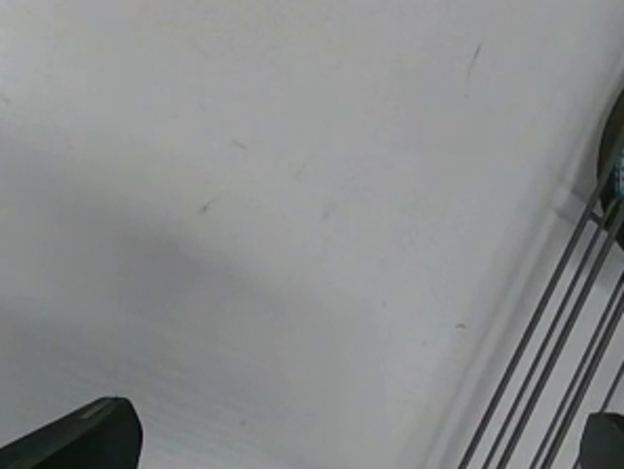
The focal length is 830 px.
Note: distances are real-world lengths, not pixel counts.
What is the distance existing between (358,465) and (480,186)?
136mm

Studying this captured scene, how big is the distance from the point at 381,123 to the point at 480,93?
0.052 m

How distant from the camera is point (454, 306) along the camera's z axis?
371mm

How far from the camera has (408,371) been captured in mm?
364

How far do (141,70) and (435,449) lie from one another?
21.2cm

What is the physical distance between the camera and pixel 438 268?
363 mm

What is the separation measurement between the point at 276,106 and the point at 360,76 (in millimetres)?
38

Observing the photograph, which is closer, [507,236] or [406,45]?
[406,45]

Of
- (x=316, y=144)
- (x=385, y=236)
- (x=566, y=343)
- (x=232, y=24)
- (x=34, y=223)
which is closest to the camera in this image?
(x=34, y=223)

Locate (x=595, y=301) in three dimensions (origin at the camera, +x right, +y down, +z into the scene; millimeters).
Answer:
(145, 34, 411)

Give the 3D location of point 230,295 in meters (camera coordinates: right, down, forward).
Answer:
(-0.031, 0.024, 0.318)

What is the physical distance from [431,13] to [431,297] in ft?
0.389

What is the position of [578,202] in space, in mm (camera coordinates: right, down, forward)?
(130, -16, 397)

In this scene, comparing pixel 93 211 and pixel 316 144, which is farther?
pixel 316 144

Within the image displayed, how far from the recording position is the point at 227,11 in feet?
0.991

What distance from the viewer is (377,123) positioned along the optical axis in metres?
0.338

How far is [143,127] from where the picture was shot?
0.294 meters

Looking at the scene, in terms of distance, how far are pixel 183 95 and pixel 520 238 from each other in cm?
17.1

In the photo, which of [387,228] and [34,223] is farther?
[387,228]

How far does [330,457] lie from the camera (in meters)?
0.351

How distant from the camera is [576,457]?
16.71 inches

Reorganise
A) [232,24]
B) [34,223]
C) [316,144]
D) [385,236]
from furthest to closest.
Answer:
[385,236] > [316,144] > [232,24] > [34,223]

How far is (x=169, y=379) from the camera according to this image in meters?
0.311
